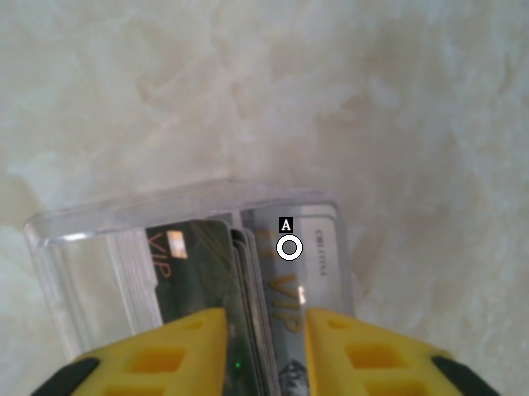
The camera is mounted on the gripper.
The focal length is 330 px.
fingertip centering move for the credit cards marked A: Right by 0.4 inches and up by 0.1 inches
